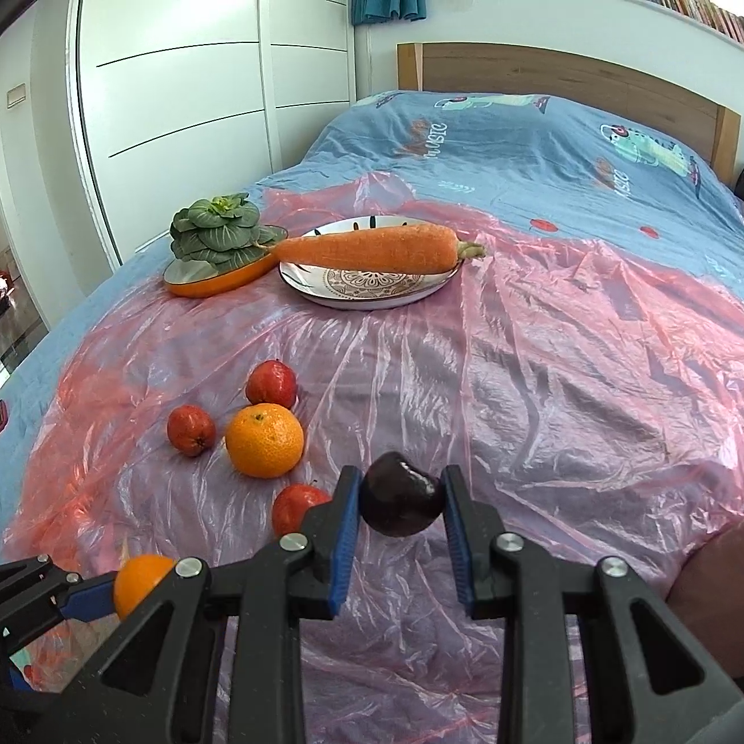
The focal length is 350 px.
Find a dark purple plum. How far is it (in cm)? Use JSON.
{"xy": [403, 501], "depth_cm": 10.5}
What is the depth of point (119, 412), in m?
0.207
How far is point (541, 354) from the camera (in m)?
0.231
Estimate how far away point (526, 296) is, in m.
0.293
